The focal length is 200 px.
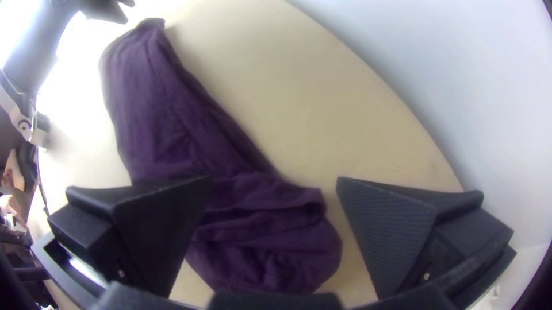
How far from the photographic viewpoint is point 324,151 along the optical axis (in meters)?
0.27

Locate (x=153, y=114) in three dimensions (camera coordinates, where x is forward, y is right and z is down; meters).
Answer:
(0.241, -0.175, -0.024)

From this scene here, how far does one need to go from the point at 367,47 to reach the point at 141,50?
480mm

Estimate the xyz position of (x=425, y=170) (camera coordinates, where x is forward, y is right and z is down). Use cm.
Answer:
(26.4, 25.6, 6.7)

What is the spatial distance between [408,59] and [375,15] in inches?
4.58

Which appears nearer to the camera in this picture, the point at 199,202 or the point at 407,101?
the point at 199,202

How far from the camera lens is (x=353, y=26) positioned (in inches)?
15.50

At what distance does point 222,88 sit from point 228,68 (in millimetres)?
38

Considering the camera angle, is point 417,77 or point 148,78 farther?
point 417,77

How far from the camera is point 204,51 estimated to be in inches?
12.04

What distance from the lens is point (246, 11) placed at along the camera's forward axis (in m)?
0.34

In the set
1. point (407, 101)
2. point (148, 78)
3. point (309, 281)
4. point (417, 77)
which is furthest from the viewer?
point (407, 101)

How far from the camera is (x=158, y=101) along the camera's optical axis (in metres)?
0.25

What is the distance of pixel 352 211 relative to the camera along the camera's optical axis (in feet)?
0.29

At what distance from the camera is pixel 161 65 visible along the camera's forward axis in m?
0.26

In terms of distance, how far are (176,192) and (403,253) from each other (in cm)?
8.8

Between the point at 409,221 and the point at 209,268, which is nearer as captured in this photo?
the point at 409,221

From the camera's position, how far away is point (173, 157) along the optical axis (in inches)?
9.14

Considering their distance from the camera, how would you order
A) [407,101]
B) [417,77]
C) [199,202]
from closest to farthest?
[199,202] → [417,77] → [407,101]

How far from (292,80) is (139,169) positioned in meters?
0.27

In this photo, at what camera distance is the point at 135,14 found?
0.34 metres

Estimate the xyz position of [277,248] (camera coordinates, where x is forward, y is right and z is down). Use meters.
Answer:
(0.176, 0.001, 0.118)

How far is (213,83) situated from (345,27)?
346mm
